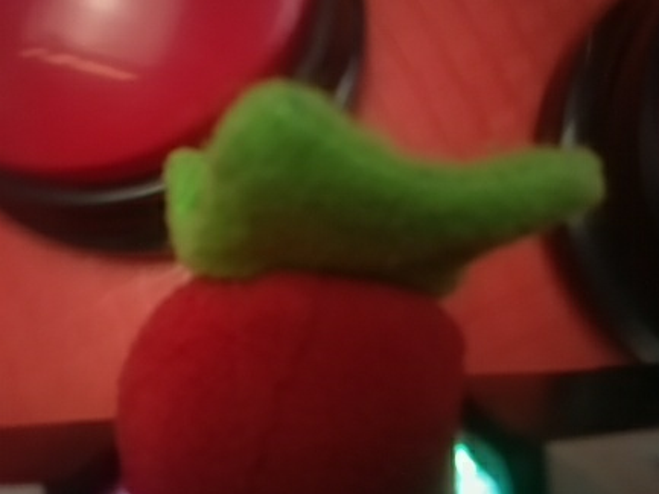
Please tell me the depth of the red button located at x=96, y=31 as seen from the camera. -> 0.068 meters.
